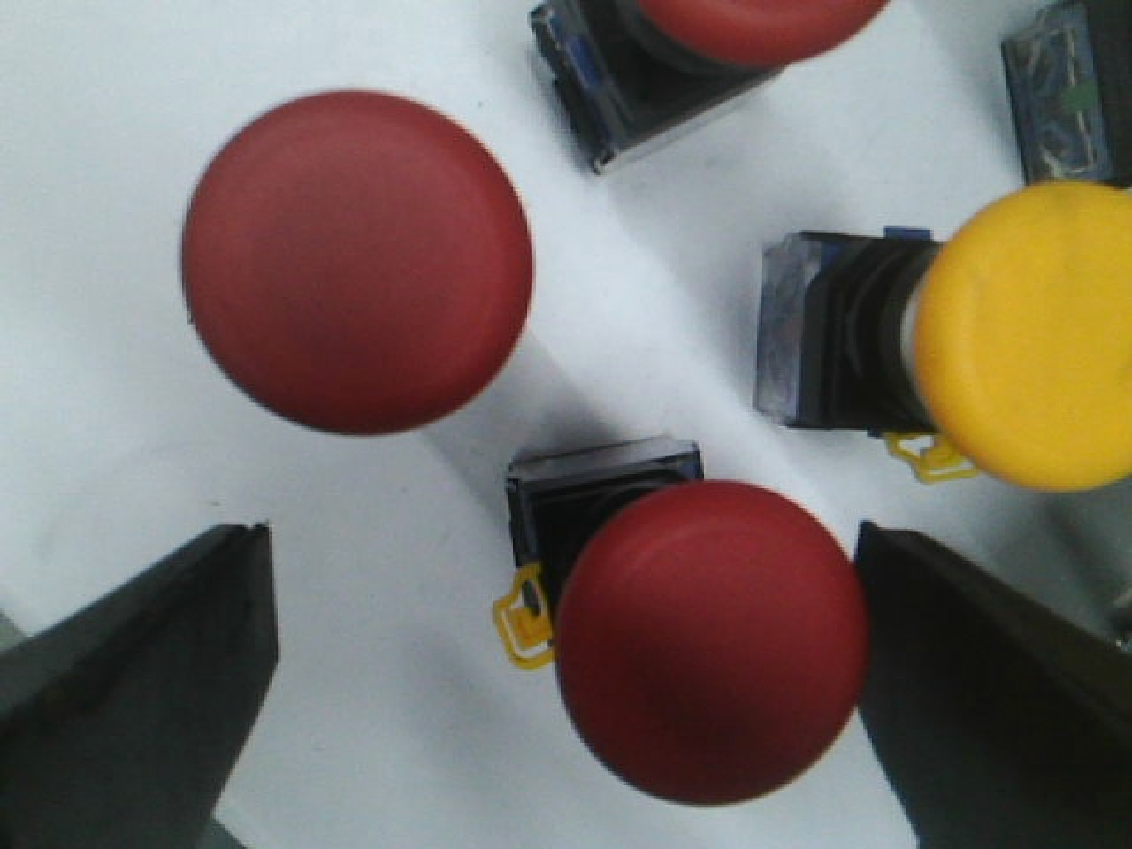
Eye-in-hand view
[request] Which direction, right or left, would the red button located at x=359, y=266 need to go to end up on the other side of the yellow button located at x=1023, y=319 as seen by the camera?
[1] right
[2] left
[reply] [1] right
[request] If this photo were mirrored left-to-right, would the yellow button located at x=1023, y=319 appear on the left or right of the red button located at x=359, y=266?
[1] right
[2] left
[reply] [2] left
